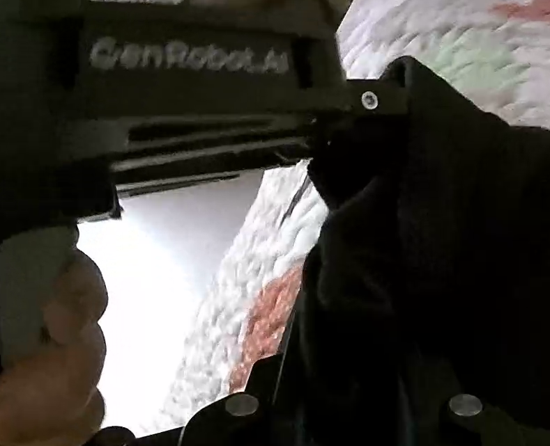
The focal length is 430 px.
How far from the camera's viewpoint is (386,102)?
112 mm

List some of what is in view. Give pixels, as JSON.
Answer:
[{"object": "black pants", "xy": [526, 233]}]

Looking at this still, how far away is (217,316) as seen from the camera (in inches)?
11.75

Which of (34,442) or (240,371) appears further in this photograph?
(240,371)

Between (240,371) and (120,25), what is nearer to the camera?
(120,25)

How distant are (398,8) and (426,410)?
15.31 inches

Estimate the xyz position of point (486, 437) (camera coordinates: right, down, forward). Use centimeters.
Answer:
(3.6, 3.9, 6.3)

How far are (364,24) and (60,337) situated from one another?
1.302 ft

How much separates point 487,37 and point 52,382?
35.6 cm

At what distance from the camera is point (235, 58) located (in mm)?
67

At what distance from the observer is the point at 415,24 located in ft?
1.112

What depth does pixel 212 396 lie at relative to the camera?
0.816ft

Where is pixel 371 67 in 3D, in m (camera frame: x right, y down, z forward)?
(0.078, -0.132, 0.337)

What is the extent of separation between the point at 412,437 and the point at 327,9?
72.9 cm

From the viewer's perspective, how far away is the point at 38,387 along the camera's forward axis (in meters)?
0.081

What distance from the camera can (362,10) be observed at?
40.6 cm

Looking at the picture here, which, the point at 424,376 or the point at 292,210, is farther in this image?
the point at 292,210

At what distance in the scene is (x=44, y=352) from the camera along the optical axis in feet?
0.277
